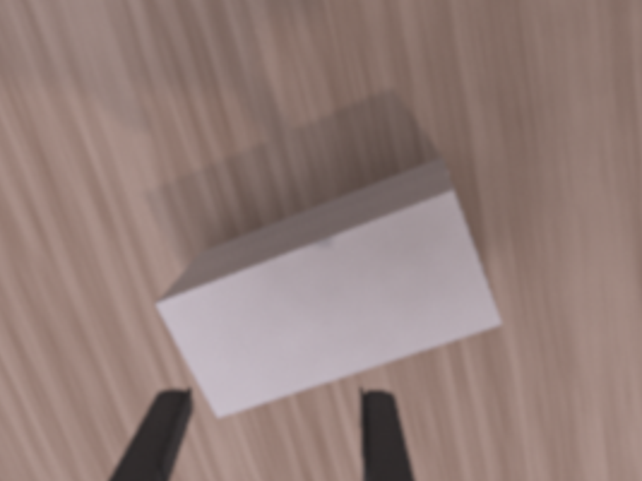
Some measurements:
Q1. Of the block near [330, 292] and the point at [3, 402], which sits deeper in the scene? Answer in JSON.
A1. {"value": "point at [3, 402]"}

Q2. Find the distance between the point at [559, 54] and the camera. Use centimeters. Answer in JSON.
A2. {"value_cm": 19.4}

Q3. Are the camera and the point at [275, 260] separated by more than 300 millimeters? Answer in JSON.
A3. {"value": false}

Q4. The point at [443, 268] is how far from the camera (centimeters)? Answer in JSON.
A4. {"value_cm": 17.0}

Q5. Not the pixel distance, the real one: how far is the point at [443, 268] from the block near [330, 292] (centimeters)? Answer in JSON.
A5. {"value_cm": 3.0}

